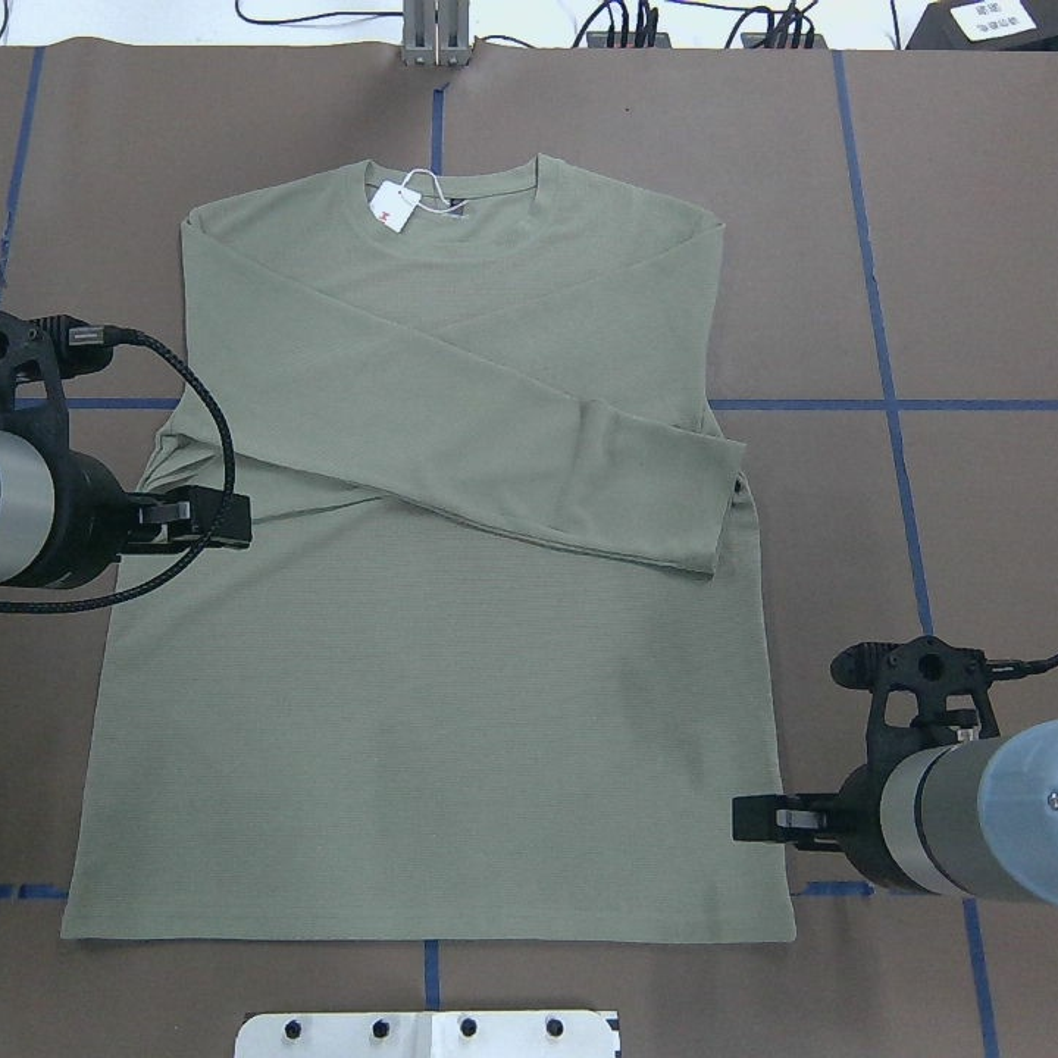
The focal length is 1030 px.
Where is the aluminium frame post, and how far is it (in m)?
(435, 33), 0.991 m
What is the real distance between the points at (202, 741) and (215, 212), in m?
0.490
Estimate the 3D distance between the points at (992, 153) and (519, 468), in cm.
58.0
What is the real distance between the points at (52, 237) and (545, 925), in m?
0.742
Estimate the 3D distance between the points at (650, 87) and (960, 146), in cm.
30.7
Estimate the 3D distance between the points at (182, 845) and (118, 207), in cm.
59.0
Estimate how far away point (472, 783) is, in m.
0.786
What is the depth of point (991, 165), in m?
0.995
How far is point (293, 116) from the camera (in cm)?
101.5
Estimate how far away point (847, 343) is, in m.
0.931
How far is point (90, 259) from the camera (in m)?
0.943
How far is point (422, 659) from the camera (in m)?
0.816
